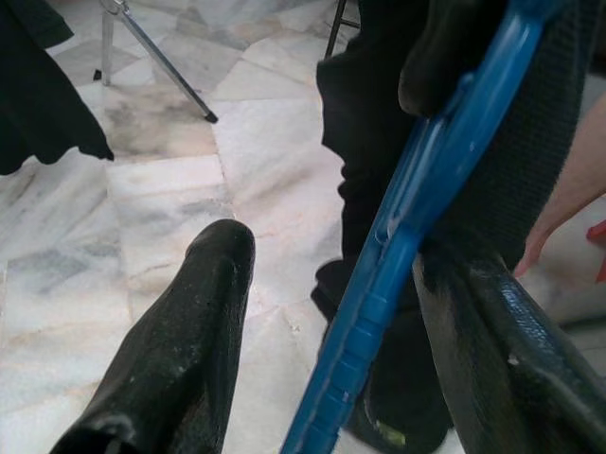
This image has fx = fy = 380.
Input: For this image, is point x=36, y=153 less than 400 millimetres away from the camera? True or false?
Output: false
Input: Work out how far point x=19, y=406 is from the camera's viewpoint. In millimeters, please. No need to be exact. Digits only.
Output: 707
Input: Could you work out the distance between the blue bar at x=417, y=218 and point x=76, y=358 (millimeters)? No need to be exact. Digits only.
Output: 858
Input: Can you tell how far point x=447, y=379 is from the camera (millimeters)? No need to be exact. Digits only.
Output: 77
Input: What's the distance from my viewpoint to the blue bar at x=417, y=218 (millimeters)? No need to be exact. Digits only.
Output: 85
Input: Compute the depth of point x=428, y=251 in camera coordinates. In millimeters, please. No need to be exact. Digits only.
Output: 86
